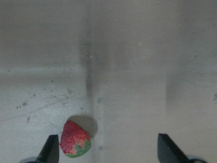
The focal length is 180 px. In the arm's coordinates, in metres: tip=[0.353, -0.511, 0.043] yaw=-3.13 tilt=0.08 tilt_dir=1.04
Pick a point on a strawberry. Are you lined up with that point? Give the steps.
Strawberry: pixel (74, 139)
Going straight down, the gripper lands at: (106, 122)
Gap right in the picture ≈ -0.034 m
Gap up in the picture ≈ -0.012 m
Picture right, in the arm's axes = (cos(yaw), sin(yaw)) = (cos(-3.13), sin(-3.13)) = (-1.000, -0.012)
Picture up, in the arm's axes = (-sin(yaw), cos(yaw)) = (0.012, -1.000)
Move = gap right * picture right + gap up * picture up = -0.034 * (-1.000, -0.012) + (-0.012) * (0.012, -1.000) = (0.034, 0.012) m
Goal = tip + move = (0.353, -0.511) + (0.034, 0.012) = (0.387, -0.499) m
Length of the move = sqrt(0.034^2 + 0.012^2) = 0.036 m
Lined up (within 0.02 m)? 0.036 >= 0.02, so no
